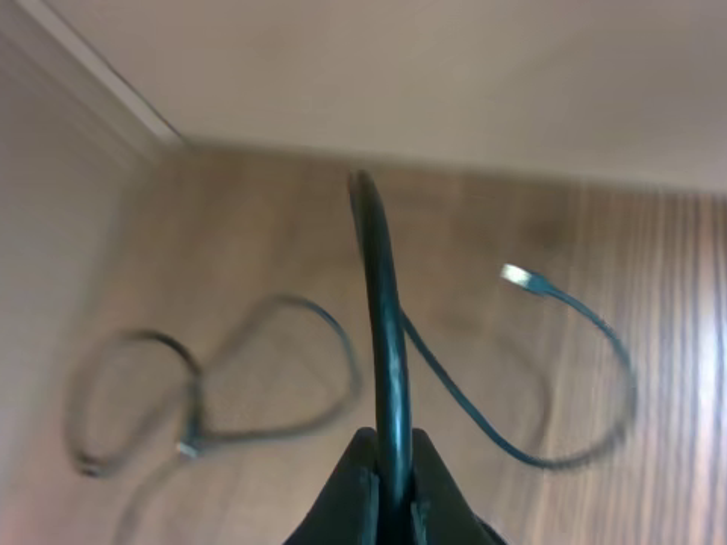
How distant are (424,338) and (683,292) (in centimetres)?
22.9

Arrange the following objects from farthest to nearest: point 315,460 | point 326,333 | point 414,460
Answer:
point 326,333 → point 315,460 → point 414,460

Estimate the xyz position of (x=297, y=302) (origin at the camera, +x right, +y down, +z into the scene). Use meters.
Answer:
(-0.066, 0.030, 0.504)

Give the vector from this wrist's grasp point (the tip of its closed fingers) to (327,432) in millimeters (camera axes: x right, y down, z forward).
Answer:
(-37, 111, 355)

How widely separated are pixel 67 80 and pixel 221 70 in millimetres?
166

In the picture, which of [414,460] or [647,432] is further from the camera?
[647,432]

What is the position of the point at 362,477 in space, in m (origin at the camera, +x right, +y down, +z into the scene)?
(0.000, 0.030, 0.072)

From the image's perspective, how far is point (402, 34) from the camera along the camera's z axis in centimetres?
35.0

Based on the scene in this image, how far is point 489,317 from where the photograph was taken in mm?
445

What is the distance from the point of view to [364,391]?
0.453 metres

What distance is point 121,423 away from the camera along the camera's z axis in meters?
0.508

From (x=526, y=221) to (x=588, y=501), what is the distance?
0.817 ft

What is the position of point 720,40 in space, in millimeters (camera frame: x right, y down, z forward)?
(214, -140, 279)

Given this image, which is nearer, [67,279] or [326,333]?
[326,333]

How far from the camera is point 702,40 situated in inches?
11.11

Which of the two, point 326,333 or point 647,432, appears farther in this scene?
point 326,333

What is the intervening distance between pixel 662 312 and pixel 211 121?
498 mm

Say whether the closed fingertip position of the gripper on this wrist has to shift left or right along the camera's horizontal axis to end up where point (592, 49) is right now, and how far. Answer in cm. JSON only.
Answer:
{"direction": "right", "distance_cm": 14.5}

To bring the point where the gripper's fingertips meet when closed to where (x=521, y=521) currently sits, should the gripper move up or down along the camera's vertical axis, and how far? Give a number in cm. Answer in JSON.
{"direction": "down", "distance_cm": 16.4}

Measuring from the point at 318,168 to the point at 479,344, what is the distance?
0.868 ft

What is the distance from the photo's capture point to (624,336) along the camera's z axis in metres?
0.408

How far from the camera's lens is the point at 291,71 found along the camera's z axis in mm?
431

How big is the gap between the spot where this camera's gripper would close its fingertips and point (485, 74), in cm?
33.8

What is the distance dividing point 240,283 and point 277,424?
154mm

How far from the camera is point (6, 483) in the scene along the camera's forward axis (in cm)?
51.7

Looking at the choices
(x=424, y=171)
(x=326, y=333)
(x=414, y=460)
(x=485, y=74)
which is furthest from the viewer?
(x=424, y=171)

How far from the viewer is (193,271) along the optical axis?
0.550m
